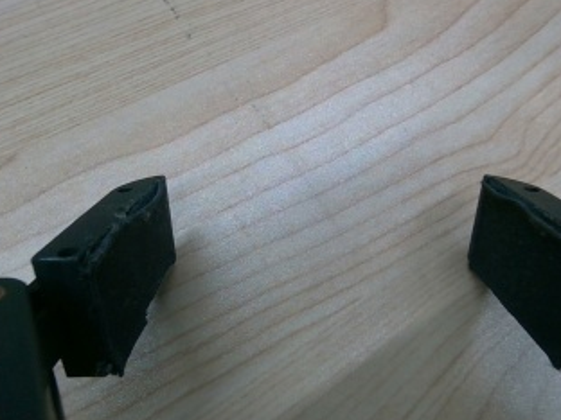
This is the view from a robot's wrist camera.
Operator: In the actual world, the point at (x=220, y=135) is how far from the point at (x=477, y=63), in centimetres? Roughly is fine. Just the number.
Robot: 9
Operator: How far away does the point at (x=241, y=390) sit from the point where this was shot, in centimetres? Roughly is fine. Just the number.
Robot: 9
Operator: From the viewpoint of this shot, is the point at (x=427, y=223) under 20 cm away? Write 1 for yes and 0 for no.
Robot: 1
